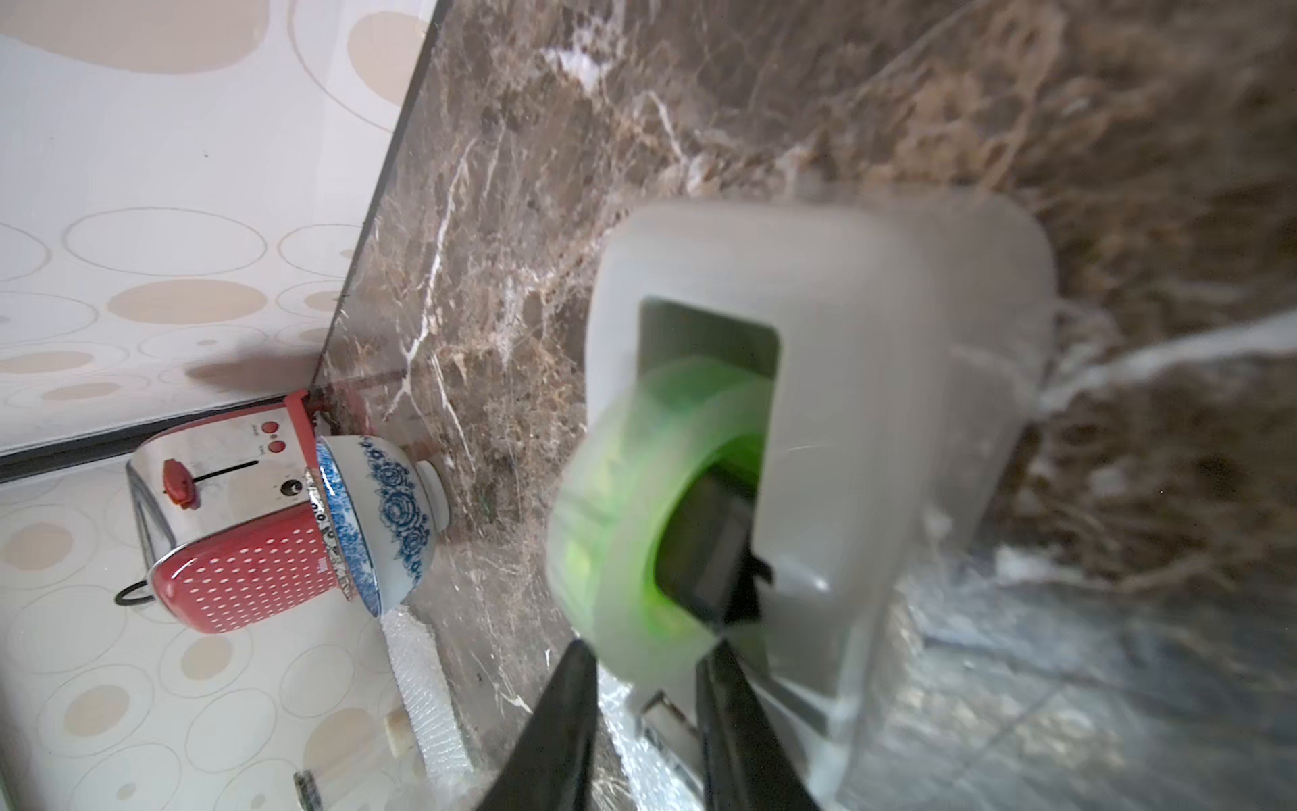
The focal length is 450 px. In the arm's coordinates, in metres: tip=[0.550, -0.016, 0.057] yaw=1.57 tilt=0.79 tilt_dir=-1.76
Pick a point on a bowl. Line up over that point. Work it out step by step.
Bowl: pixel (385, 497)
Where the gripper would land: (761, 564)
Offset right in the image ≈ -0.223 m
Offset up in the image ≈ -0.057 m (measured parallel to the ground, though from here the point appears above the landing spot)
Image right, in the arm's axes = (cos(yaw), sin(yaw)) = (cos(1.57), sin(1.57)) = (0.001, 1.000)
Image up, in the arm's axes = (-sin(yaw), cos(yaw)) = (-1.000, 0.001)
Move = offset right * image right + offset up * image up = -0.223 * (0.001, 1.000) + (-0.057) * (-1.000, 0.001) = (0.057, -0.223) m
New position = tip + move = (0.550, -0.016) + (0.057, -0.223) = (0.607, -0.239) m
Length of the move = sqrt(0.057^2 + (-0.223)^2) = 0.230 m
Lined up before moving (within 0.02 m)? 0.230 >= 0.02, so no
